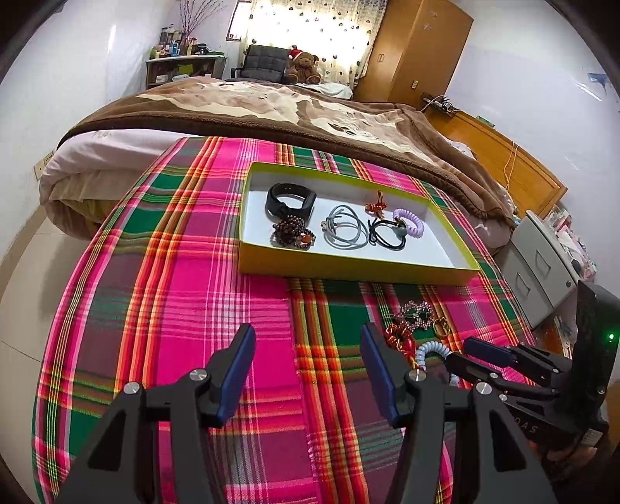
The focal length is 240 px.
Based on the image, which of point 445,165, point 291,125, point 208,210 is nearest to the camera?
point 208,210

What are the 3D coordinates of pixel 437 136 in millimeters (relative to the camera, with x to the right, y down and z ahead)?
(790, -786, 1119)

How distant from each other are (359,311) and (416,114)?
1956 millimetres

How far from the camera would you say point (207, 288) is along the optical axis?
0.174 meters

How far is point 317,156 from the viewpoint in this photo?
39.9 cm

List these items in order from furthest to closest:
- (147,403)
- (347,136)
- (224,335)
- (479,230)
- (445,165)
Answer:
(445,165), (347,136), (479,230), (224,335), (147,403)

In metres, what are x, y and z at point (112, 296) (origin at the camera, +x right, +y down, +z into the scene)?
(-0.151, 0.023, 0.139)

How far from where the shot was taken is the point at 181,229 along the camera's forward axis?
20.5 centimetres

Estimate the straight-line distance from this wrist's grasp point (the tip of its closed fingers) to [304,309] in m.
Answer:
0.056

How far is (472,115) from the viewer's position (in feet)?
4.066

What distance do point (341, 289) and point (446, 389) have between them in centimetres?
14.5

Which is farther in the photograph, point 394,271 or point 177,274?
point 394,271

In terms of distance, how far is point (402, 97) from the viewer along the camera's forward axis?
154.7 centimetres

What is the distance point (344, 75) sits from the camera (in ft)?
6.328

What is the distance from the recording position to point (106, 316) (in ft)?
0.421

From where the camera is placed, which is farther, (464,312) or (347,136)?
(347,136)

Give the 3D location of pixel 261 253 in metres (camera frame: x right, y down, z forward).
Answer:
(-0.034, -0.010, 0.176)

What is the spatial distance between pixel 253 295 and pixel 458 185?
761 millimetres

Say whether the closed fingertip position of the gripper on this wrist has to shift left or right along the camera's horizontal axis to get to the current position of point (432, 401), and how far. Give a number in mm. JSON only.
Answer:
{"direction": "right", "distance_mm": 41}

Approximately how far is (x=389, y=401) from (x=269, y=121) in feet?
1.987

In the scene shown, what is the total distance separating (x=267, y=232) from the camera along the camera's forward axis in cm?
23.1

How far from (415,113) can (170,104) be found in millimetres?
1778

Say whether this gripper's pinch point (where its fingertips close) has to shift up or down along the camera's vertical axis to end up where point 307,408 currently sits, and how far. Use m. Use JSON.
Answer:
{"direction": "down", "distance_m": 0.057}

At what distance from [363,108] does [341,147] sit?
1.345 meters

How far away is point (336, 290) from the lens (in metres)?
0.208

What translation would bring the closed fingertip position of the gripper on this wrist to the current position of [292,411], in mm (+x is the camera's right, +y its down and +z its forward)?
(-8, 57, 1)

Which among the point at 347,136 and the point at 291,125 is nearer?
the point at 291,125
